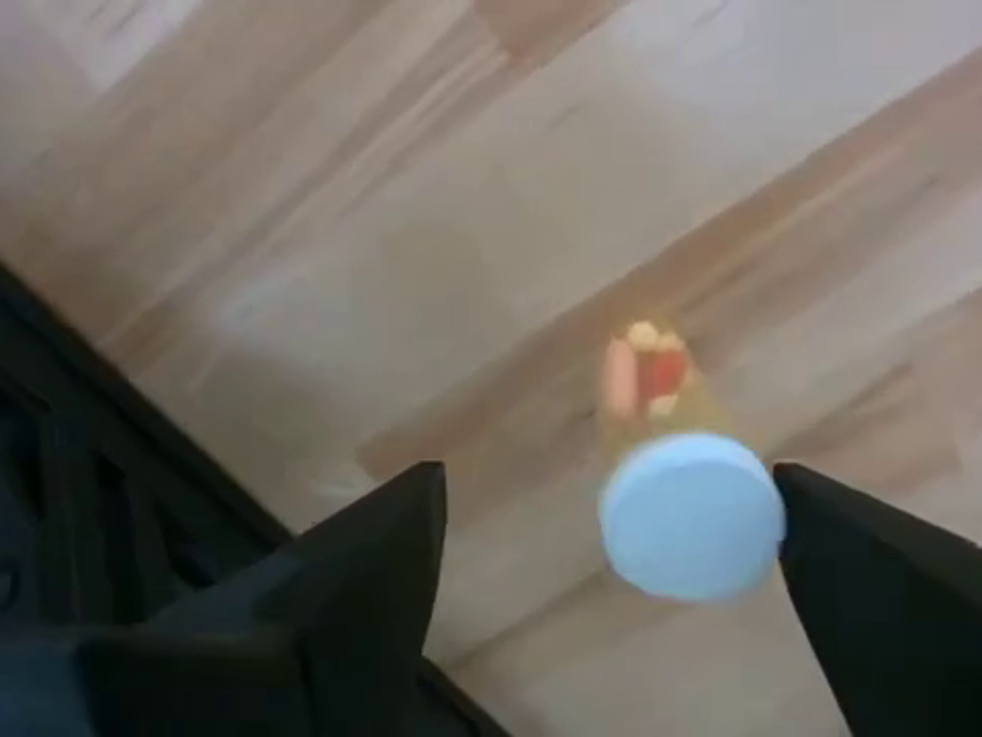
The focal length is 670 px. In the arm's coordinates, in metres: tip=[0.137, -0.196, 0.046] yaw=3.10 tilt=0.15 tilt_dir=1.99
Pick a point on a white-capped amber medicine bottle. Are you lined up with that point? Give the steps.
White-capped amber medicine bottle: at (692, 512)
Where the gripper would land: (611, 490)
Offset right in the picture ≈ 0.010 m
Offset up in the picture ≈ 0.006 m (as if seen from straight overhead; perspective puts the point's pixel below the landing spot)
Picture right, in the arm's axes = (cos(yaw), sin(yaw)) = (cos(3.10), sin(3.10)) = (-0.999, 0.042)
Picture up, in the arm's axes = (-sin(yaw), cos(yaw)) = (-0.042, -0.999)
Move = offset right × picture right + offset up × picture up = 0.010 × (-0.999, 0.042) + 0.006 × (-0.042, -0.999) = (-0.010, -0.006) m
Goal = tip + move = (0.137, -0.196) + (-0.010, -0.006) = (0.127, -0.202) m
Distance to move = √((-0.010)² + (-0.006)²) = 0.012 m
Lined up (within 0.02 m)? 0.012 < 0.02, so yes
